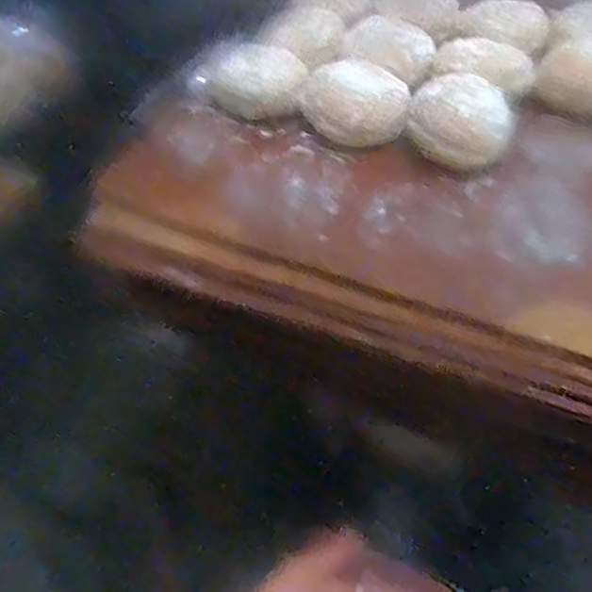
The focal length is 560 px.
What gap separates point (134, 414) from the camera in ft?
1.193

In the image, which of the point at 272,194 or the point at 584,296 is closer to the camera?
the point at 584,296

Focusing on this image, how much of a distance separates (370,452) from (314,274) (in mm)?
132

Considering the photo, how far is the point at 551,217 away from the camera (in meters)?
0.403

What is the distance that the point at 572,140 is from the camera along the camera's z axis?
1.508ft

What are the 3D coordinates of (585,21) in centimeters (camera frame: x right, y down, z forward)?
(28.1, -26.6, 53.8)

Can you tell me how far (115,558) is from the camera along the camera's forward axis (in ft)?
1.171

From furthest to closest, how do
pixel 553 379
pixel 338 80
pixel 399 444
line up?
pixel 338 80
pixel 399 444
pixel 553 379

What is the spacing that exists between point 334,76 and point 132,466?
337 mm

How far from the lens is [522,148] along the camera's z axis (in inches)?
17.85

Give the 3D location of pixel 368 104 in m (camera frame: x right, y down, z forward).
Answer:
(0.058, -0.155, 0.449)

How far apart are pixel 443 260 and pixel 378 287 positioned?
0.166 feet

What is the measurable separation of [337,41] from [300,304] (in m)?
0.295

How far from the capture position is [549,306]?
360 millimetres

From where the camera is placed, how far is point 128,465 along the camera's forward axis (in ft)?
1.189

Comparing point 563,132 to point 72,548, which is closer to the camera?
point 72,548

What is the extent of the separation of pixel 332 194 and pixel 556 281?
17.0 cm

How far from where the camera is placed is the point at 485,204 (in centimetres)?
41.8

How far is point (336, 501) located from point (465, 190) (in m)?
0.250

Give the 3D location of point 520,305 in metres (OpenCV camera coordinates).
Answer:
(0.147, 0.006, 0.364)

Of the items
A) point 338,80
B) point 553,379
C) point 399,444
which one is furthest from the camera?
point 338,80

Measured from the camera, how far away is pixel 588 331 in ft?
1.137

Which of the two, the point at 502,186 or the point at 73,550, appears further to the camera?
the point at 502,186
